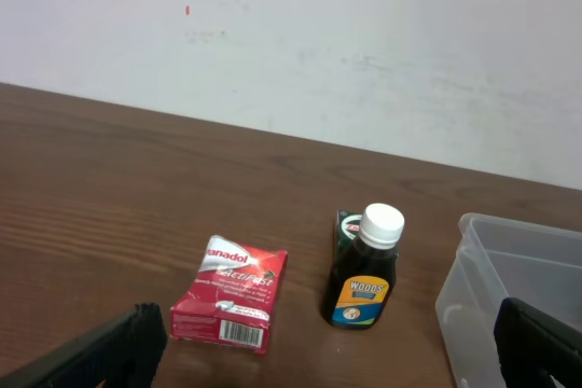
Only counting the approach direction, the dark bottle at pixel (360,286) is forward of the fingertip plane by 0.138 metres.
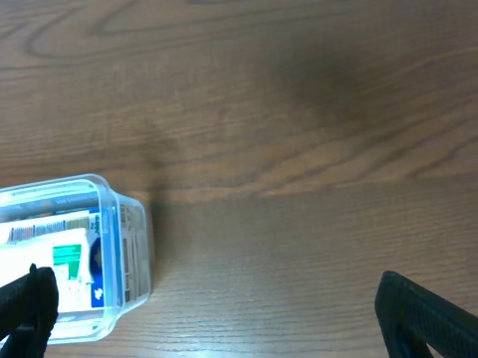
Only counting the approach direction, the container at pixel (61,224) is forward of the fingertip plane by 0.197 metres.
